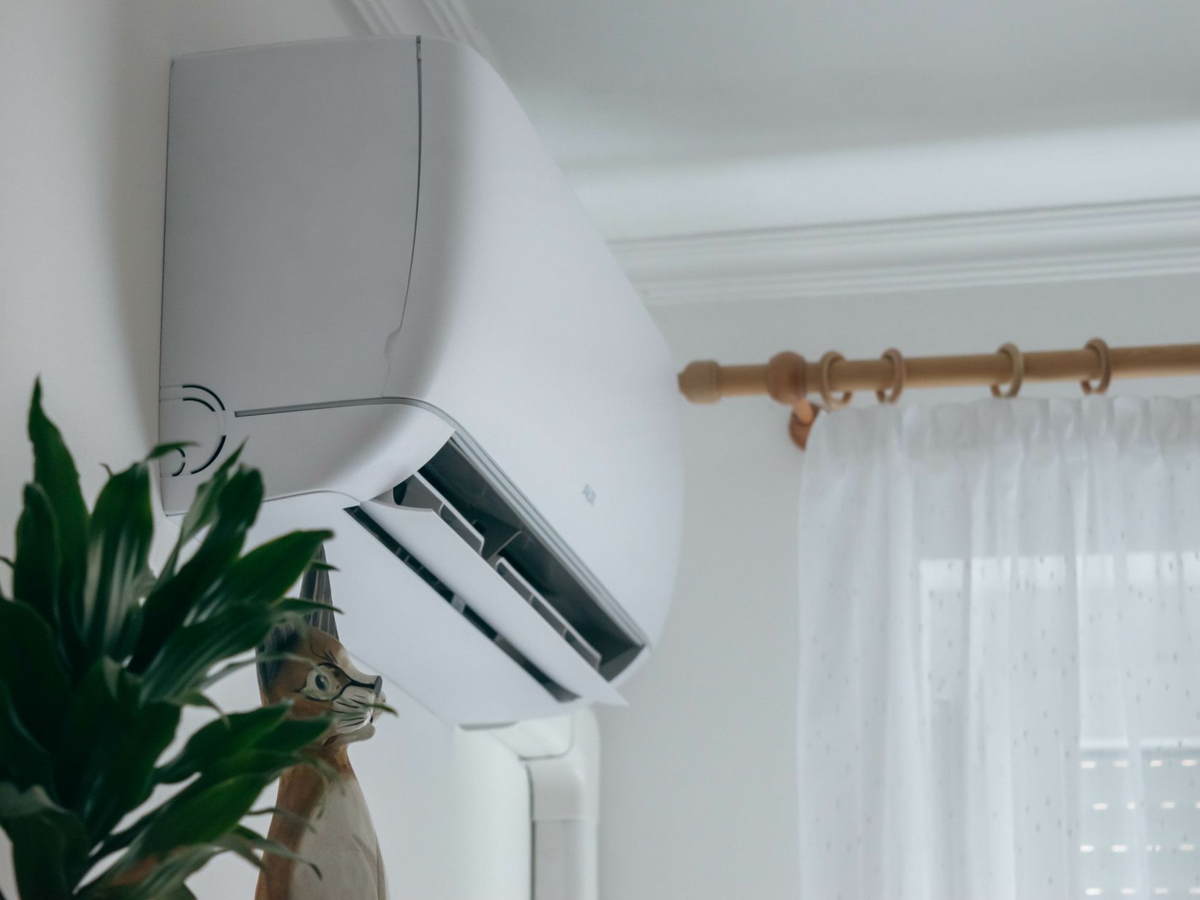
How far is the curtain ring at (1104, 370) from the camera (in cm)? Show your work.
Edge pixels: (1099, 338), (1094, 393)
Actual size ≈ 5.2 cm
Apparent size = sqrt((1099 - 1094)^2 + (393 - 338)^2) = 55 px
Focal length ≈ 3400 px
Depth = focal length * actual size / apparent size = 3400 * 5.2 / 55 = 321.5 cm
